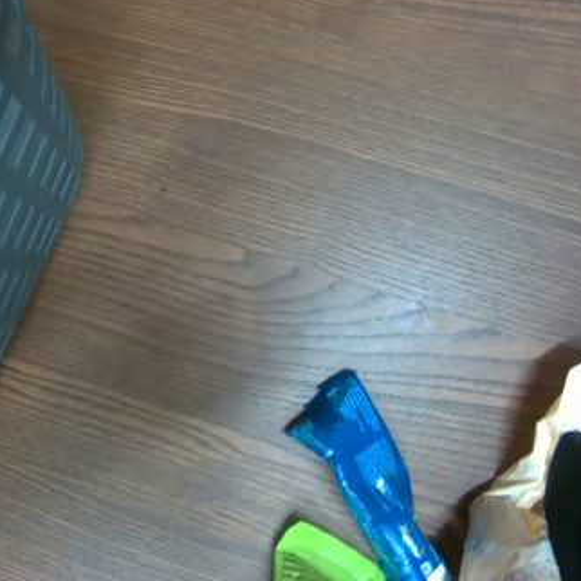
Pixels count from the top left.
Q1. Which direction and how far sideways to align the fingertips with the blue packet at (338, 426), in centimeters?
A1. 7.0 cm to the right

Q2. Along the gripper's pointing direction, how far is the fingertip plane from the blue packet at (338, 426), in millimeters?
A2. ~221 mm

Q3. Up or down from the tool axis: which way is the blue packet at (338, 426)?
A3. down

